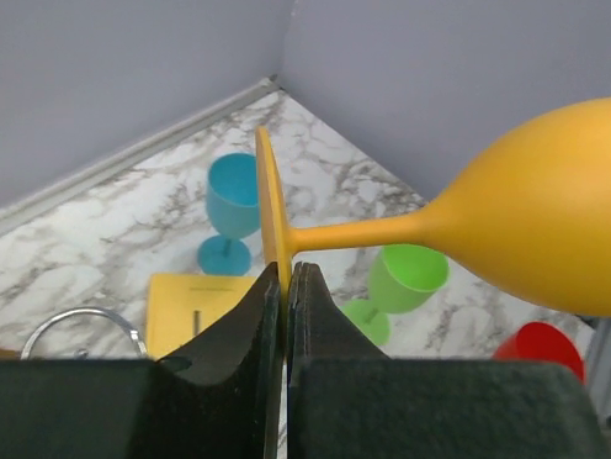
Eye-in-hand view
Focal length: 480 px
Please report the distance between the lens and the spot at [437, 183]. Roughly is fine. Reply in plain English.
The camera is separated from the spot at [437, 183] by 88 centimetres.
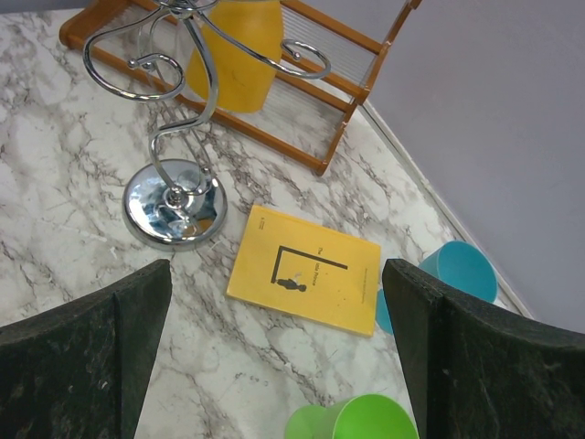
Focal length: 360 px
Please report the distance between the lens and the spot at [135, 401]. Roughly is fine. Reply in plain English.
The camera is separated from the spot at [135, 401] by 11 centimetres.
